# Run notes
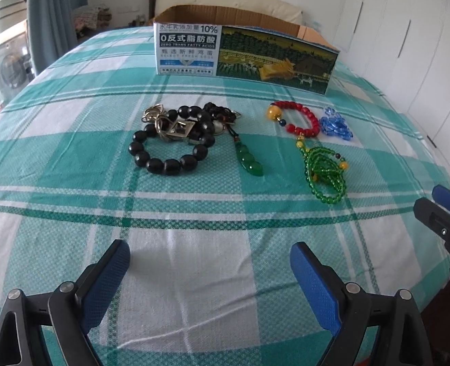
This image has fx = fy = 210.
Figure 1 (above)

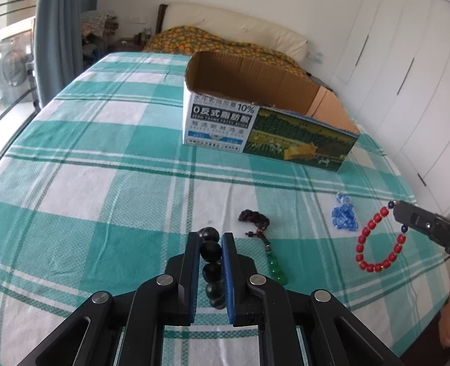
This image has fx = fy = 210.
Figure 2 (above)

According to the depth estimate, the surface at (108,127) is 276 millimeters from the camera.
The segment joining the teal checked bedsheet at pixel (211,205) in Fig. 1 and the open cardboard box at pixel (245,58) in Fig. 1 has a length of 226 millimeters.
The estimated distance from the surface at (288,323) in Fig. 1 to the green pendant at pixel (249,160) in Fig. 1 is 122 millimeters.
